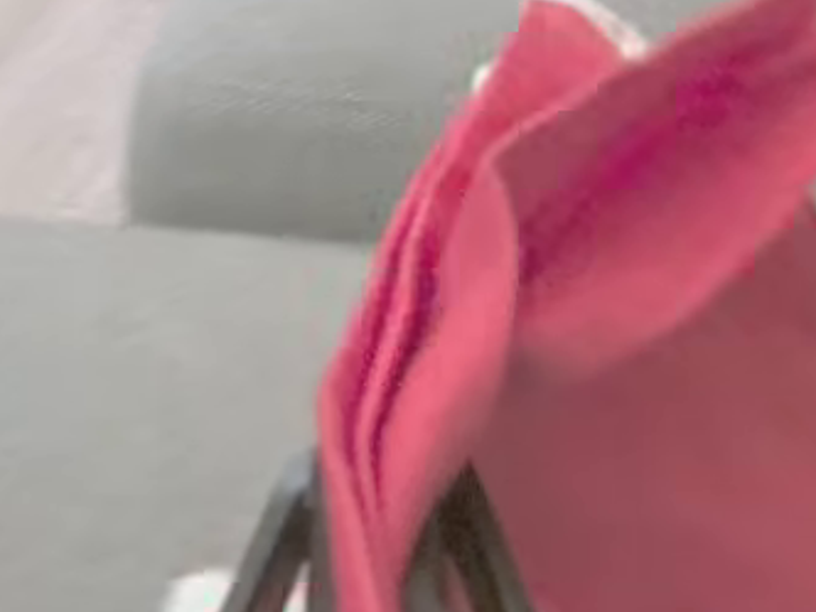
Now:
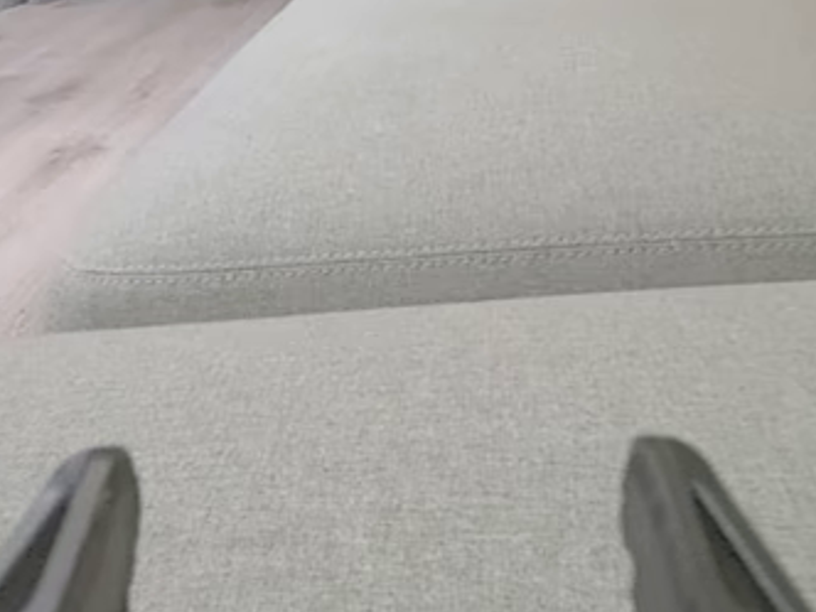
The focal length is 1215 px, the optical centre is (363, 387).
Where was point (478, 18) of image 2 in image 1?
out of view
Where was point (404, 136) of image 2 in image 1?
out of view
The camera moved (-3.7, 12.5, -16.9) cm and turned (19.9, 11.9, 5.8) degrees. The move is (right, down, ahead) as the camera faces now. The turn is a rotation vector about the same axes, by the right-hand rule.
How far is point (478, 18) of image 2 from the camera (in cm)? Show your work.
Same point in image 1: out of view, so can't triangulate
Estimated depth ≈ 94.0 cm
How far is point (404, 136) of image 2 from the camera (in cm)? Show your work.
Same point in image 1: out of view, so can't triangulate
Estimated depth ≈ 70.2 cm
